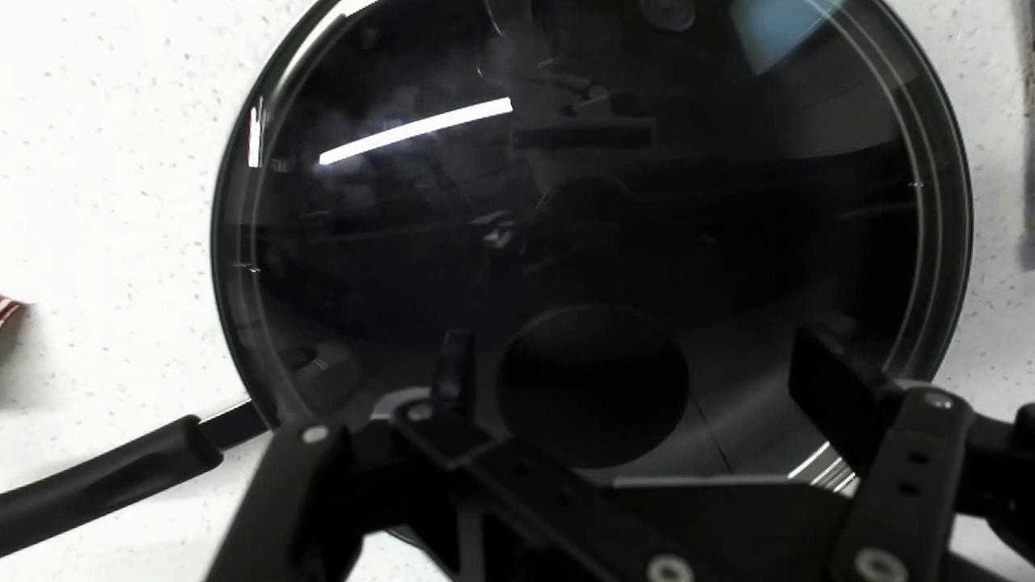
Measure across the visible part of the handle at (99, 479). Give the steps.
Real size ~ 2.5 cm
Edge pixels: (91, 459), (113, 511)
Apparent size = sqrt((113 - 91)**2 + (511 - 459)**2) = 56 px
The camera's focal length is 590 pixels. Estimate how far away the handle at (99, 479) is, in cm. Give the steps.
Distance from the camera = focal length * real size / apparent size = 590 * 2.5 / 56 = 26.3 cm
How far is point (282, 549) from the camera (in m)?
0.080
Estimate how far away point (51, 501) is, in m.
0.244
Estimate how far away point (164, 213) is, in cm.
28.3
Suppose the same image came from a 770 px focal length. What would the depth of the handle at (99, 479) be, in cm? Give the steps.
Distance from the camera = focal length * real size / apparent size = 770 * 2.5 / 56 = 34.4 cm
